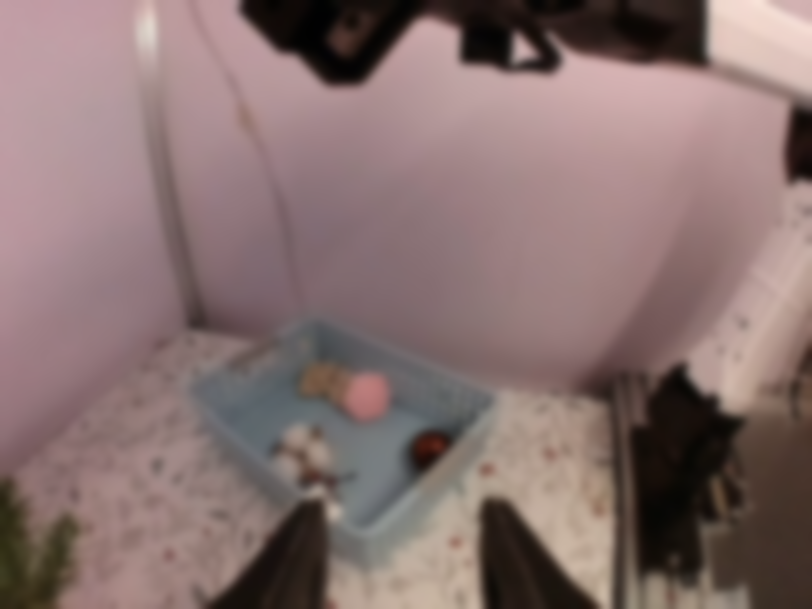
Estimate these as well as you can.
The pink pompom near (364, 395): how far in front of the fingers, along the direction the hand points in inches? 13.3 in in the pointing direction.
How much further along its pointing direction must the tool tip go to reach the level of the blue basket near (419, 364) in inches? Still 13.5 in.
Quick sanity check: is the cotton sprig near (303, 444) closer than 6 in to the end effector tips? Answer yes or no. no
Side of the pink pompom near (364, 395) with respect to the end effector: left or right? From what I can see, left.
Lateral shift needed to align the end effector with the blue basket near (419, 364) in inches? For the blue basket near (419, 364): 0.7 in right.
